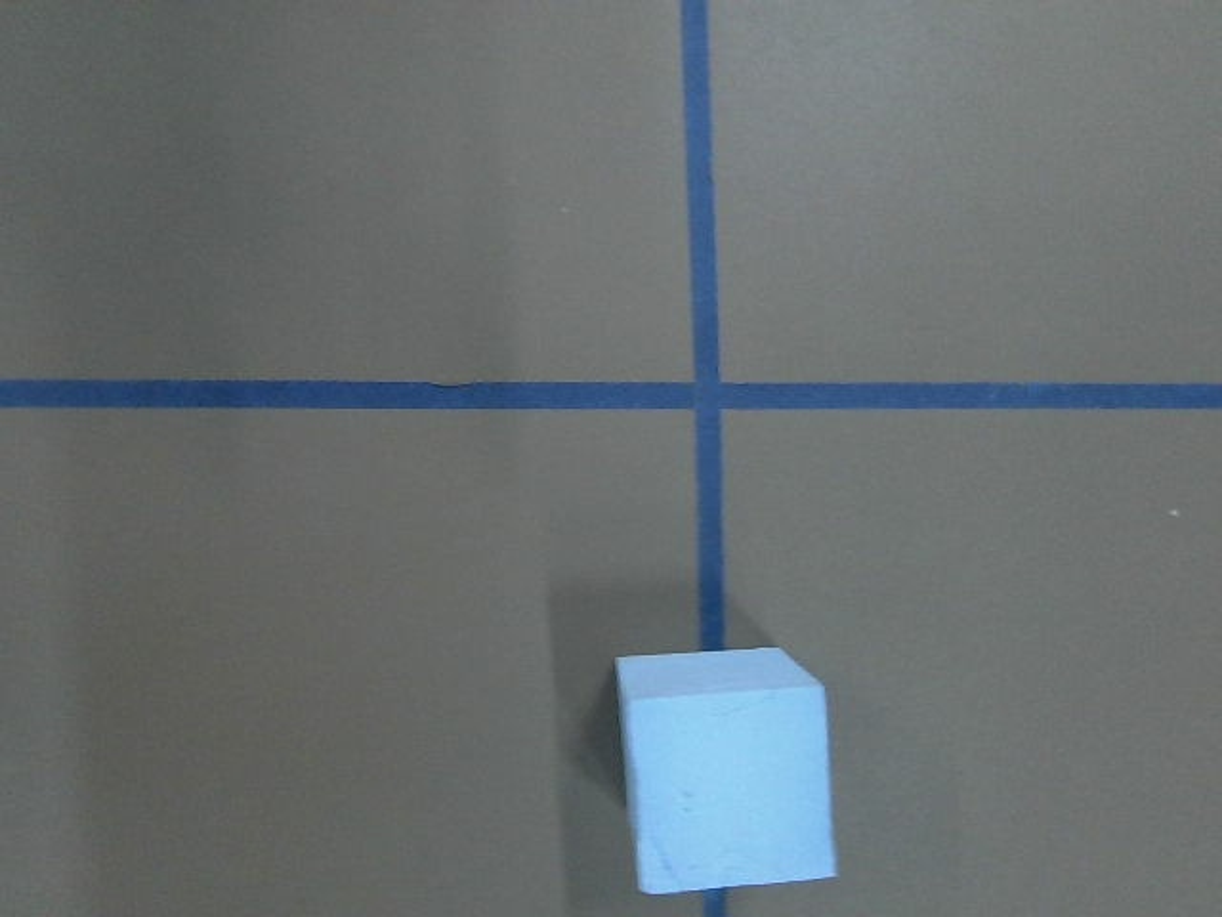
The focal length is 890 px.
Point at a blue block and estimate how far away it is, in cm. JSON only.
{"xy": [722, 726], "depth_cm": 27.0}
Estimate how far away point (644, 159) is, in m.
0.328
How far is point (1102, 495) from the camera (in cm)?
33.9
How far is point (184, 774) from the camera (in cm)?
32.2
